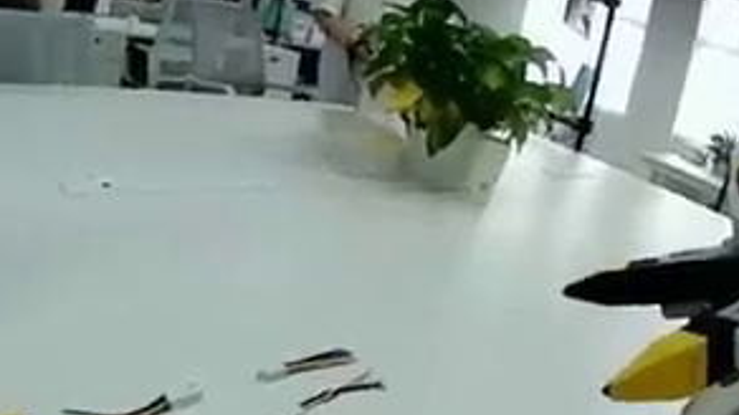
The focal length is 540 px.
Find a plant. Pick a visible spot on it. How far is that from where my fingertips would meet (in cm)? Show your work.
Where the fingertips would meet: pixel (328, 386), depth ≈ 12.4 cm
Plant: pixel (451, 74), depth ≈ 84.5 cm
Forward = object depth - fingertip depth = 84.5 - 12.4 = 72.1 cm
Right of the fingertips ≈ 18.6 cm
Down from the fingertips ≈ -22.3 cm
Total distance = sqrt(forward^2 + right^2 + down^2) = sqrt(72.1^2 + 18.6^2 + (-22.3)^2) = 77.7 cm
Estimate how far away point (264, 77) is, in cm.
303.2
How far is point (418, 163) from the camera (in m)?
0.91
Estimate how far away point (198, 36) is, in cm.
284.1
